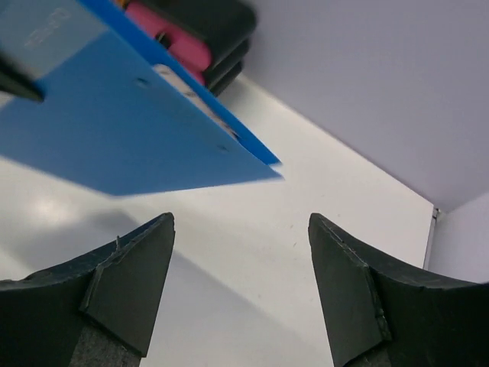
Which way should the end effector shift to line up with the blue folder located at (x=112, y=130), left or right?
Left
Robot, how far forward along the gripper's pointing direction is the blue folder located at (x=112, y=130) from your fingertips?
12.1 cm
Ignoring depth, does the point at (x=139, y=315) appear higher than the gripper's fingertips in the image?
No
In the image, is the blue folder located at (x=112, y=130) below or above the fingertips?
Above
